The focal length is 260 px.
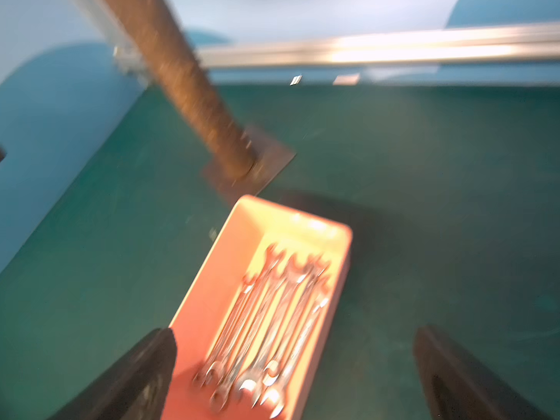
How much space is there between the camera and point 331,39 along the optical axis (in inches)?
19.29

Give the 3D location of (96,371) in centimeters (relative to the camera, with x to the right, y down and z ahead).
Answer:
(-27.0, 22.2, 39.1)

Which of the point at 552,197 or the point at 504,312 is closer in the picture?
the point at 504,312

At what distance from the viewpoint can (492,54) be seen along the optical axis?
15.12 inches

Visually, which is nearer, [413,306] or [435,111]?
[413,306]

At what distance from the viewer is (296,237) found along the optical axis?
1.229ft

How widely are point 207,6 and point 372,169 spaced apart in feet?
1.598

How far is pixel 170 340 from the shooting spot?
0.315ft

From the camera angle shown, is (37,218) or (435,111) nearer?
(435,111)

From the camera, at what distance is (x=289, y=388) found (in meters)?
0.303

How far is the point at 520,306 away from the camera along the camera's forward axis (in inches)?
10.80

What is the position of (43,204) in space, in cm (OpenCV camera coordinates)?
(-56.5, -1.3, 63.4)

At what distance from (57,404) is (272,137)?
522 mm

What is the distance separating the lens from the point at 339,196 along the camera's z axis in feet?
1.359

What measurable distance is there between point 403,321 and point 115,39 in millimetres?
892

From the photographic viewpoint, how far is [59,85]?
62.1 cm

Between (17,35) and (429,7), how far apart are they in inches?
31.64

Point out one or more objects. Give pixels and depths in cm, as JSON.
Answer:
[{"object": "wrenches", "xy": [272, 328], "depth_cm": 34.4}]
